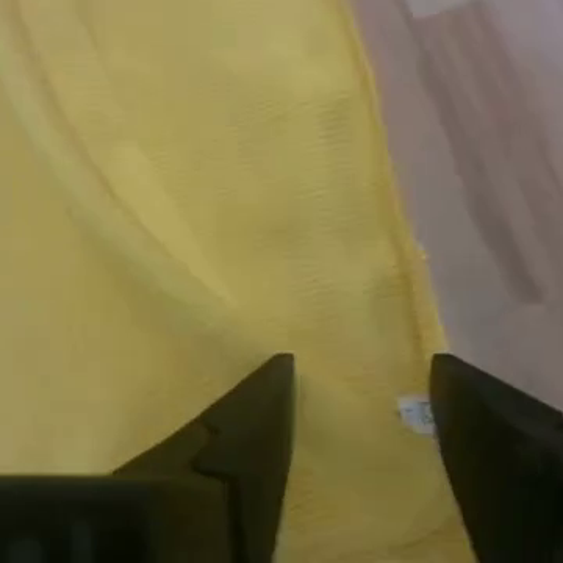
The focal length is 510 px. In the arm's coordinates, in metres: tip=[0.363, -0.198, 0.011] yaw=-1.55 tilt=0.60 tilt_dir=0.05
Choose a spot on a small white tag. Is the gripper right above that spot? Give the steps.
Small white tag: pixel (415, 405)
Where the gripper would land: (356, 376)
Gap right in the picture: about 0.015 m
Gap up in the picture: about -0.007 m
Picture right, in the arm's axes = (cos(yaw), sin(yaw)) = (cos(-1.55), sin(-1.55)) = (0.021, -1.000)
Picture up, in the arm's axes = (-sin(yaw), cos(yaw)) = (1.000, 0.021)
Move = gap right * picture right + gap up * picture up = 0.015 * (0.021, -1.000) + (-0.007) * (1.000, 0.021) = (-0.007, -0.015) m
Goal = tip + move = (0.363, -0.198) + (-0.007, -0.015) = (0.356, -0.213) m
Length of the move = sqrt((-0.007)^2 + (-0.015)^2) = 0.017 m
Lined up (within 0.02 m)? 0.017 < 0.02, so yes
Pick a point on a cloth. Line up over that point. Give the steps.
Cloth: pixel (110, 225)
Where the gripper would land: (356, 376)
Gap right in the picture: about -0.065 m
Gap up in the picture: about 0.039 m
Picture right, in the arm's axes = (cos(yaw), sin(yaw)) = (cos(-1.55), sin(-1.55)) = (0.021, -1.000)
Picture up, in the arm's axes = (-sin(yaw), cos(yaw)) = (1.000, 0.021)
Move = gap right * picture right + gap up * picture up = -0.065 * (0.021, -1.000) + 0.039 * (1.000, 0.021) = (0.038, 0.066) m
Goal = tip + move = (0.363, -0.198) + (0.038, 0.066) = (0.401, -0.132) m
Length of the move = sqrt(0.038^2 + 0.066^2) = 0.076 m
Already lined up (within 0.02 m)? 0.076 >= 0.02, so no
